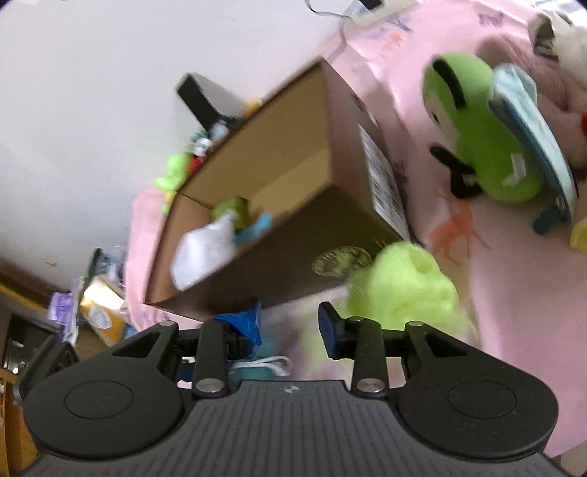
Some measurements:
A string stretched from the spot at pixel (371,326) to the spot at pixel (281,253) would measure 10.2 cm.
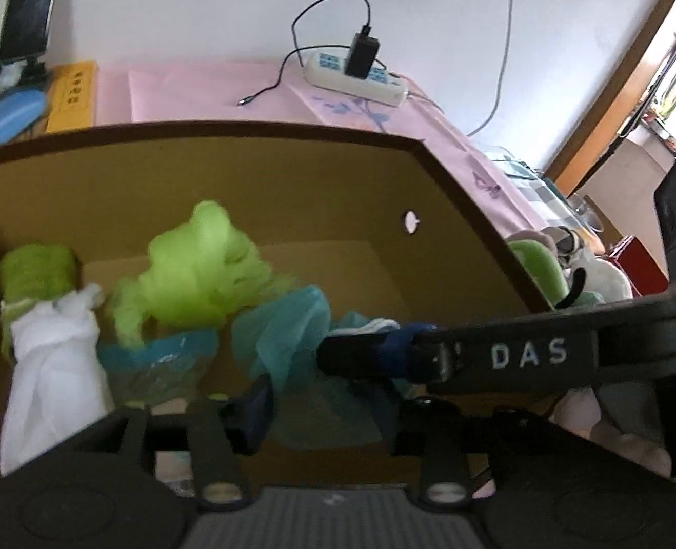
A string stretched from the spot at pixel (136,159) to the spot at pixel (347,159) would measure 14.3 cm.
